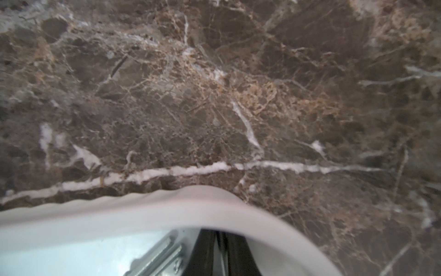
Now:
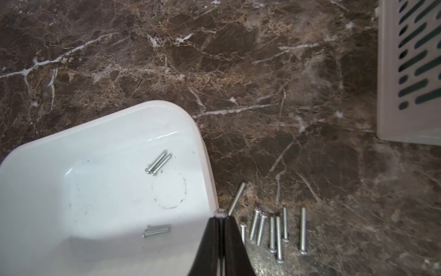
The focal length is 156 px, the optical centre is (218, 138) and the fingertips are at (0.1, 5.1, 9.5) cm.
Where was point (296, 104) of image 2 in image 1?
[423, 176]
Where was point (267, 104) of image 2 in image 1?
[375, 168]
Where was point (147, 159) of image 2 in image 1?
[132, 248]
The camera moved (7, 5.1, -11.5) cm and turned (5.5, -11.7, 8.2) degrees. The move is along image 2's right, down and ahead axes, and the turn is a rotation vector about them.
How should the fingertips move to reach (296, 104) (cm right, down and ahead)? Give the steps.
In image 1: (423, 176)
Lens distortion: small
Corrected for the turn = (423, 176) rotated by (-5.5, 11.7, -8.2) degrees = (559, 165)
Disparity in x = 559 - 296 = 263 px
Pixels from centre = 559 - 218 = 341 px
Depth = (focal length × move right - pixels from centre × move ahead) / disparity = (156 × 7 - 341 × (-11.5)) / 263 = (1092 - (-3921.5)) / 263 = 5013.5 / 263 = 19.1 cm
Right of the camera ≈ 9.7 cm
Down from the camera ≈ -3.9 cm
From the fingertips = (right, down, depth) - fingertips = (9.7, -3.9, 19.1) - (0.1, 5.1, 9.5) = (9.6, -9.0, 9.6) cm
Would the fingertips close on that exact spot? no
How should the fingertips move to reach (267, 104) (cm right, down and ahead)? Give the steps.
In image 1: (375, 168)
Lens distortion: small
Corrected for the turn = (375, 168) rotated by (-5.5, 11.7, -8.2) degrees = (467, 162)
Disparity in x = 467 - 267 = 200 px
Pixels from centre = 467 - 218 = 249 px
Depth = (focal length × move right - pixels from centre × move ahead) / disparity = (156 × 7 - 249 × (-11.5)) / 200 = (1092 - (-2863.5)) / 200 = 3955.5 / 200 = 19.8 cm
Right of the camera ≈ 6.2 cm
Down from the camera ≈ -4.0 cm
From the fingertips = (right, down, depth) - fingertips = (6.2, -4.0, 19.8) - (0.1, 5.1, 9.5) = (6.1, -9.1, 10.3) cm
Would the fingertips close on that exact spot? no
